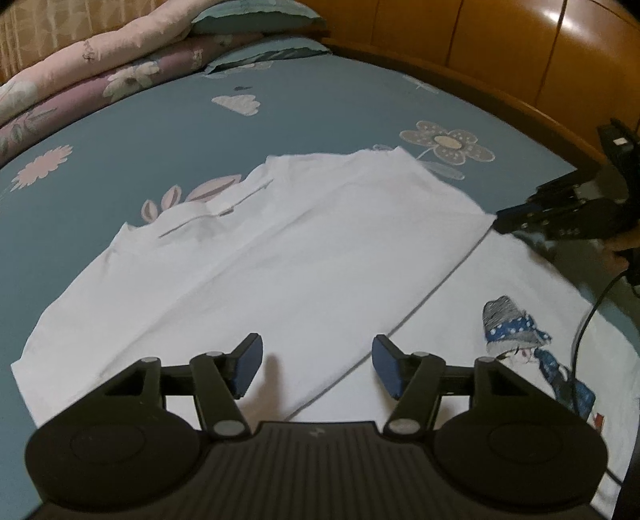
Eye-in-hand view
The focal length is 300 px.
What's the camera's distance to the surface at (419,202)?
292 mm

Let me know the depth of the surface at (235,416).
66 mm

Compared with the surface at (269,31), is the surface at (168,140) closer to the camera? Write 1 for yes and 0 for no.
1

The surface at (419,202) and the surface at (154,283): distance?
261 mm

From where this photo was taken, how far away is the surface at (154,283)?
212 mm

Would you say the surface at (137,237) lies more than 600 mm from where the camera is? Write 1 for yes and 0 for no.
0

